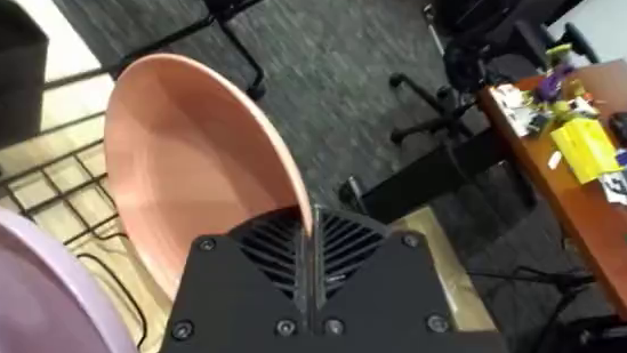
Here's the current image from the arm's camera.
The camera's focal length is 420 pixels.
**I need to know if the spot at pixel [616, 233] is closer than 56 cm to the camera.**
nope

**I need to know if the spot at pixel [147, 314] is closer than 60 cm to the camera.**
yep

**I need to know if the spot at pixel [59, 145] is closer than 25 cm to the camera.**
nope

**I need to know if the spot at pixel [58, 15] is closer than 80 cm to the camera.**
yep

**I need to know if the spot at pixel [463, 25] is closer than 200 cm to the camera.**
nope

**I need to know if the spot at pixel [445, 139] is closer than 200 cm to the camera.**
nope

